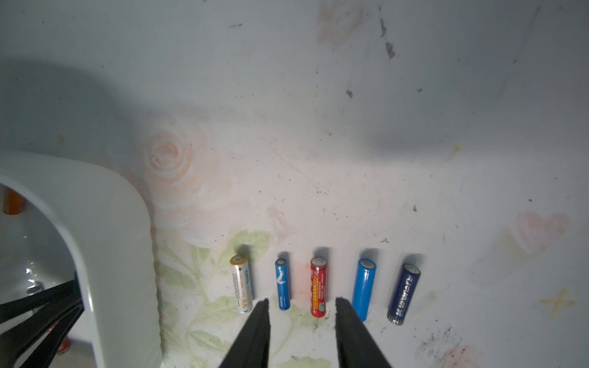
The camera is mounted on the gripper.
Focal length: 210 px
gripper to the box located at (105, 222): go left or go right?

Should be left.

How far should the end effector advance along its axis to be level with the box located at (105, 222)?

2 inches along the approach axis.

